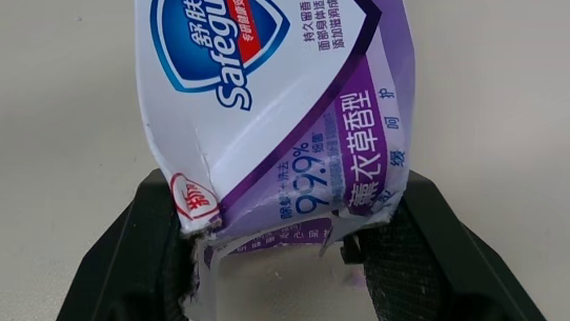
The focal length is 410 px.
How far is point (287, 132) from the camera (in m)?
0.07
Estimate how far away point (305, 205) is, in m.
0.07
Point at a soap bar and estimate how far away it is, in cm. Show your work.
Location: (273, 46)
Endpoints: (140, 104), (412, 104)
Size in pixels = 412 - 140 = 272 px
Actual size ≈ 4.9 cm
Depth = focal length * actual size / size in pixels = 410 * 4.9 / 272 = 7.4 cm
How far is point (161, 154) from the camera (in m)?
0.07
